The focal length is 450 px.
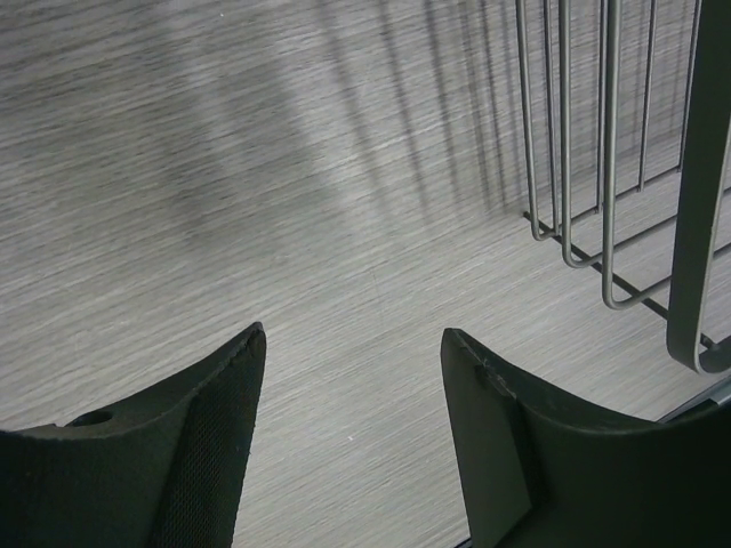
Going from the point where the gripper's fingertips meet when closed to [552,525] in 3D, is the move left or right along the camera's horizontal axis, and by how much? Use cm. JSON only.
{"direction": "right", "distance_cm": 3.3}

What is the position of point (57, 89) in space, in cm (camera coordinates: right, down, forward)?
(-9.9, -6.0, 14.2)

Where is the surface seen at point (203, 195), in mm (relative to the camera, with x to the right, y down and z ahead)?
(-63, -31, 174)

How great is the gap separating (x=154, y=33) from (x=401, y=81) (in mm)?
93

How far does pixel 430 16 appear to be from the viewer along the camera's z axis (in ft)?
0.589

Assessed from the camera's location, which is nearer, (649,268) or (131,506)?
(131,506)

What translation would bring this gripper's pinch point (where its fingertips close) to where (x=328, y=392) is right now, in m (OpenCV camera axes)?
(-0.017, 0.044, 0.091)

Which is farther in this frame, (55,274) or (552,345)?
(552,345)

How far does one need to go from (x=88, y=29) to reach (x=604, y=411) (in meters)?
0.175

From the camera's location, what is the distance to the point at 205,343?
20.0cm

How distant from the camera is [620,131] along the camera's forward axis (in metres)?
0.247

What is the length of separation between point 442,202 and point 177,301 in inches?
5.09

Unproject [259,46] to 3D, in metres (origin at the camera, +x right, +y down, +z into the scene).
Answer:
(-0.038, -0.083, 0.160)

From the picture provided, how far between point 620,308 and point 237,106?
168mm

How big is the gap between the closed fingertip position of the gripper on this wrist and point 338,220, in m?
0.068

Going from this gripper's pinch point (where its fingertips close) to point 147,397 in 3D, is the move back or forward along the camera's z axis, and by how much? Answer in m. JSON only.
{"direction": "back", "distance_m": 0.064}

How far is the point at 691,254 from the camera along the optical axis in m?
0.123

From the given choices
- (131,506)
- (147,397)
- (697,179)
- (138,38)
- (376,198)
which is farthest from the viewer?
(376,198)

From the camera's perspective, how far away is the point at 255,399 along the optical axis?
0.433ft

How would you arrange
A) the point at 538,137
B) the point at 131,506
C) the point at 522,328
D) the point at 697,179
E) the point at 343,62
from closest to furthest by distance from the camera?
1. the point at 131,506
2. the point at 697,179
3. the point at 343,62
4. the point at 538,137
5. the point at 522,328

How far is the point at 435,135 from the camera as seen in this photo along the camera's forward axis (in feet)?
0.665

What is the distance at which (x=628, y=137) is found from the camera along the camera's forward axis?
25.1cm

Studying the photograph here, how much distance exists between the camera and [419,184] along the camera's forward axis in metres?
0.210

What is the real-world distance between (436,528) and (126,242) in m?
0.304

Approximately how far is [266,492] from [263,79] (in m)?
0.215

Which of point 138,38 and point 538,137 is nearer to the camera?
point 138,38

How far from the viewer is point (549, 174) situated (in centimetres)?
24.0
